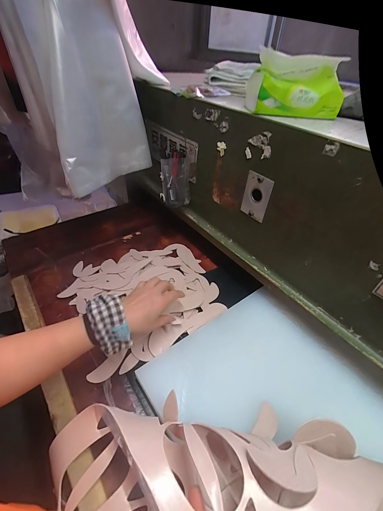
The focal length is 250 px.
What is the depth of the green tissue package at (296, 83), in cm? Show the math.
Opposite edges: (246, 83), (343, 95)
Actual size ~ 17.3 cm
Size in the image = sqrt((343 - 246)**2 + (95 - 83)**2) = 98 px
Distance = focal length * actual size / size in the image = 250 * 17.3 / 98 = 44.1 cm
